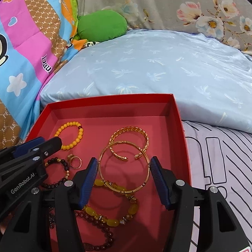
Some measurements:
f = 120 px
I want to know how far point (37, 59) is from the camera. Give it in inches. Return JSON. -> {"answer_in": 9.9}
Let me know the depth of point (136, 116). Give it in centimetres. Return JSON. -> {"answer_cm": 21.1}
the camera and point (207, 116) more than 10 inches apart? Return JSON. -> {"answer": false}
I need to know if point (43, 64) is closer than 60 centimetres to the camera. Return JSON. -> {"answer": true}
